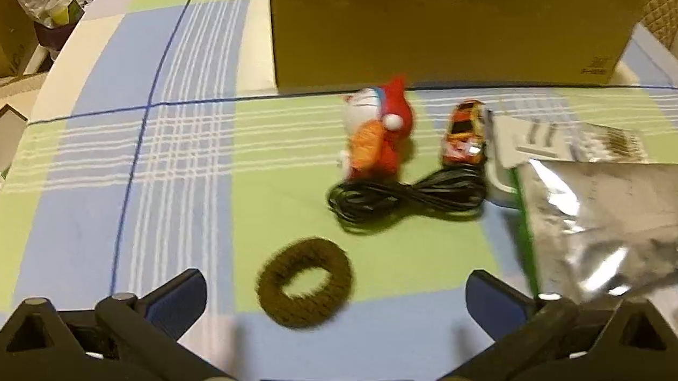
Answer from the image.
the silver foil bag distance from lens: 18 centimeters
the small toy car at (463, 147) to the silver foil bag at (606, 229) straight line: 11 centimeters
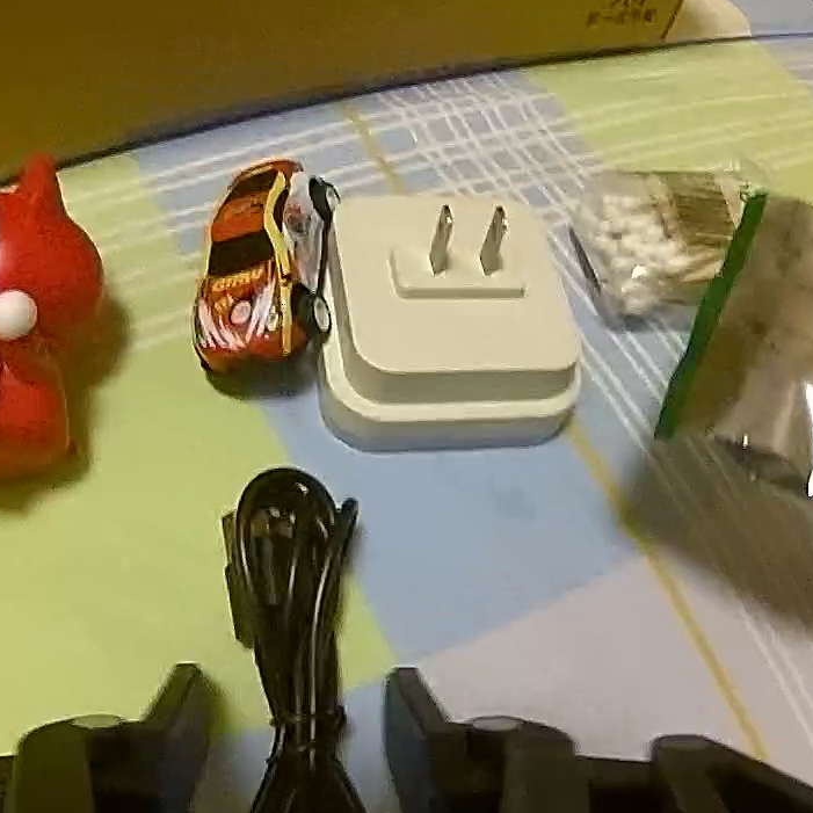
the silver foil bag distance from lens: 14 centimeters
the red figurine at (12, 276) to the small toy car at (263, 303) straight line: 6 centimeters
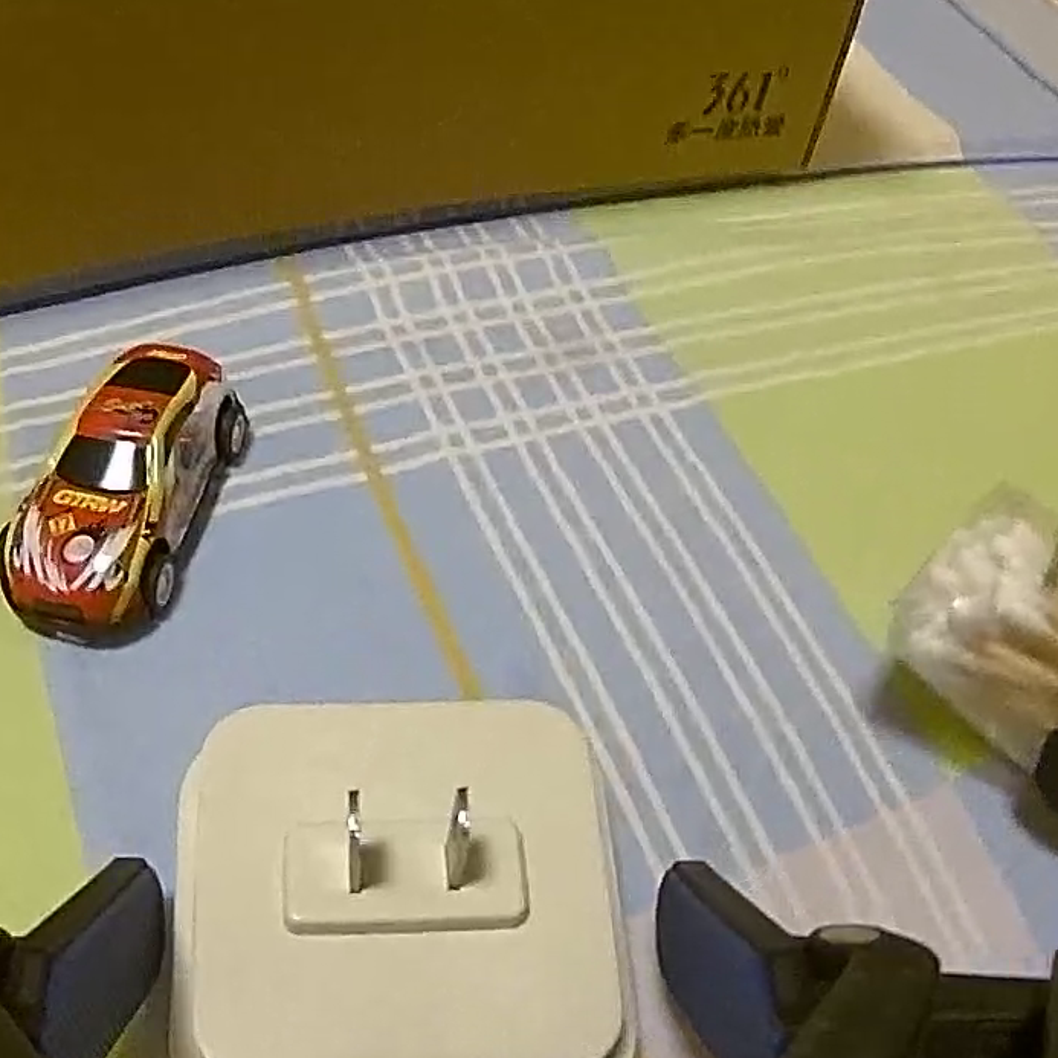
the red-and-white toy car distance from lens: 19 centimeters
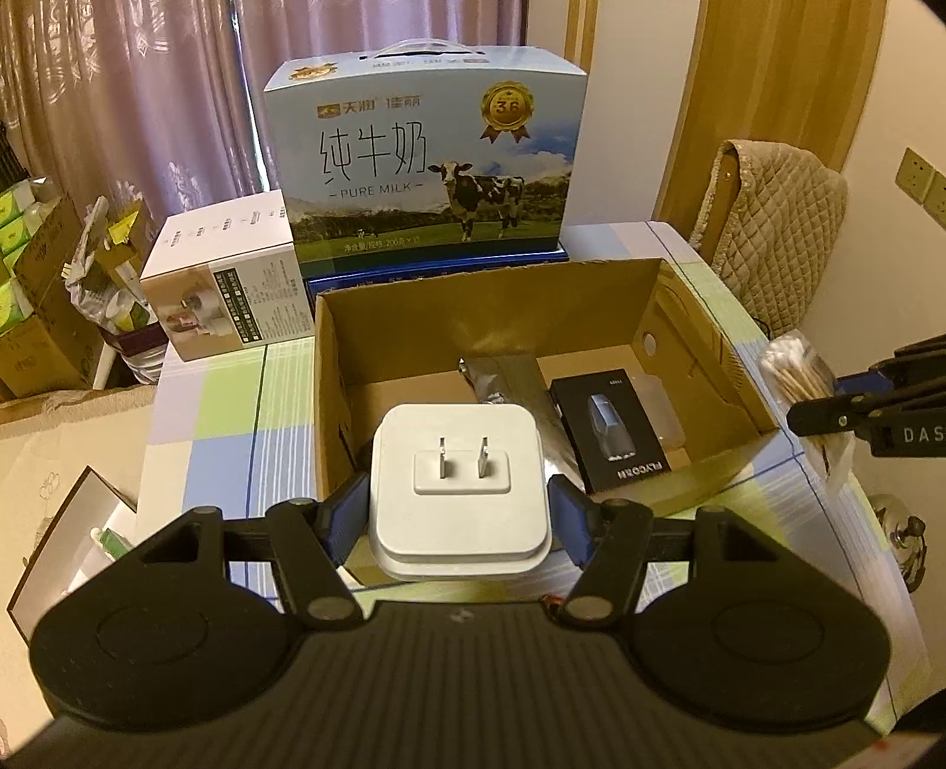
the white plug adapter distance from lens: 14 centimeters
